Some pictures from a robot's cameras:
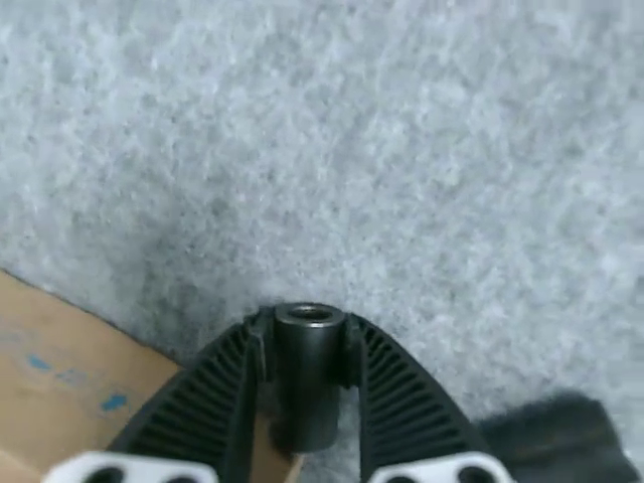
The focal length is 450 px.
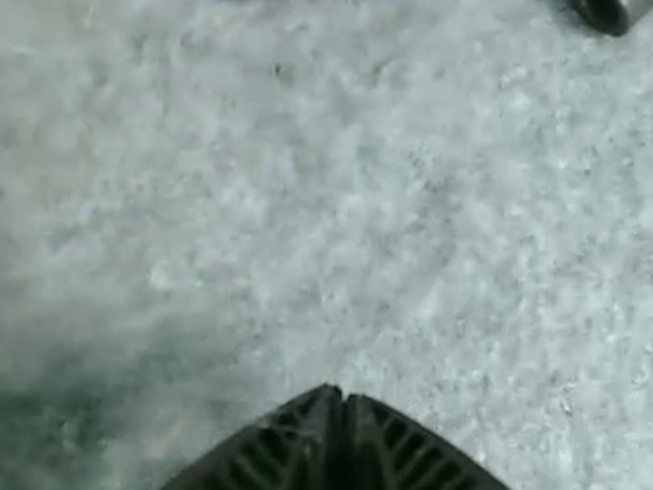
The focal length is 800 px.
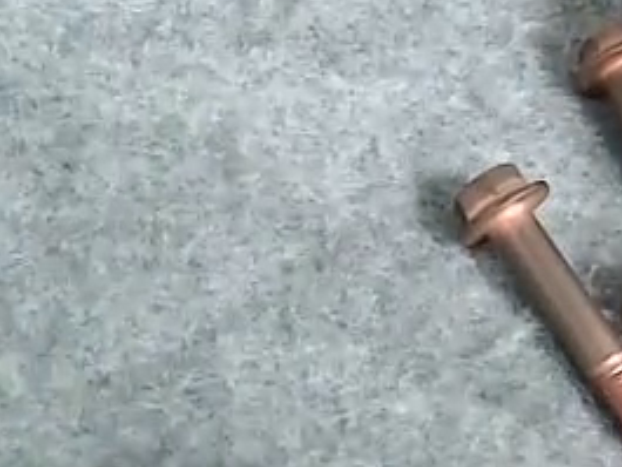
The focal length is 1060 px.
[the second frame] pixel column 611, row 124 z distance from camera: 17.4 cm
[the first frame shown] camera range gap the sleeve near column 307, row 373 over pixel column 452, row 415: 3.1 cm
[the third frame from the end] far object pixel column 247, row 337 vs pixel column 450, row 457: Pixel column 247, row 337
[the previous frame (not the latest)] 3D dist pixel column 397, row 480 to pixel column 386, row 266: 7.6 cm
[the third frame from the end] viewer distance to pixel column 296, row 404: 12.6 cm
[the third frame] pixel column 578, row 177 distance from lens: 23.9 cm
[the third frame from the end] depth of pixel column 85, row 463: 7.5 cm
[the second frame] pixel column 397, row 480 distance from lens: 10.3 cm
